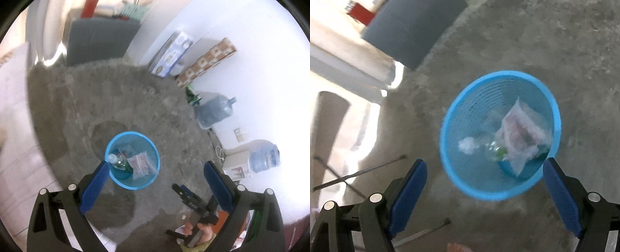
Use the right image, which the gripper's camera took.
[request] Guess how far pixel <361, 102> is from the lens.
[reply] About 1077 mm
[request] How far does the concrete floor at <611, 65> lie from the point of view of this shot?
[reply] About 376 mm
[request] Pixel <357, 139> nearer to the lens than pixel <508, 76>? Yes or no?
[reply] No
